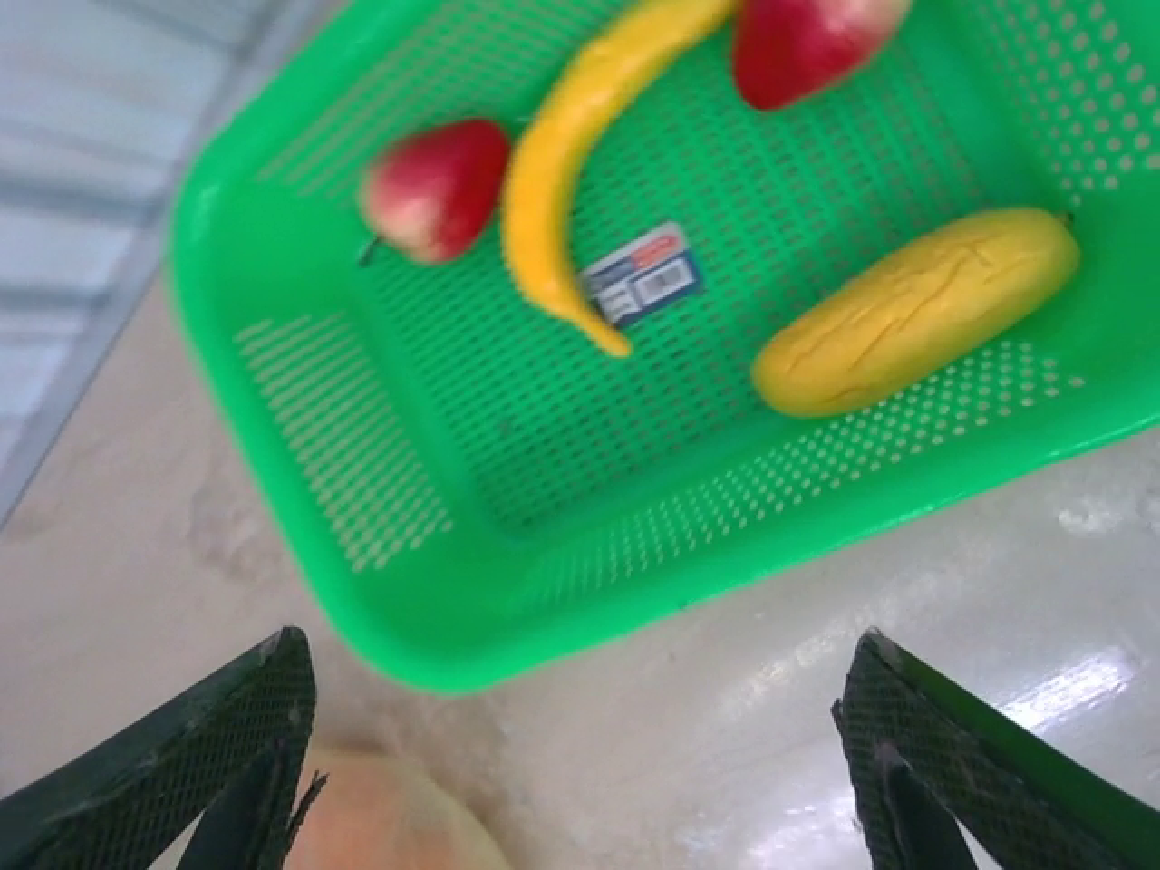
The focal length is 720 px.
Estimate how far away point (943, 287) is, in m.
0.259
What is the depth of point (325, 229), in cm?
35.4
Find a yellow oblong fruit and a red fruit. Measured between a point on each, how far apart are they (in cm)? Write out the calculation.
Yellow oblong fruit: pixel (965, 281), depth ≈ 25.6 cm
Red fruit: pixel (432, 189), depth ≈ 31.9 cm
Gap in the image plane ≈ 21.2 cm
Depth gap = 31.9 − 25.6 = 6.3 cm
Total distance = √(gap in the image plane² + depth gap²) = √(21.2² + 6.3²) = 22.1 cm
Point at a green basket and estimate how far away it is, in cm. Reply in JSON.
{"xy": [501, 497], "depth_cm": 39.1}
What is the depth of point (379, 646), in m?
0.311
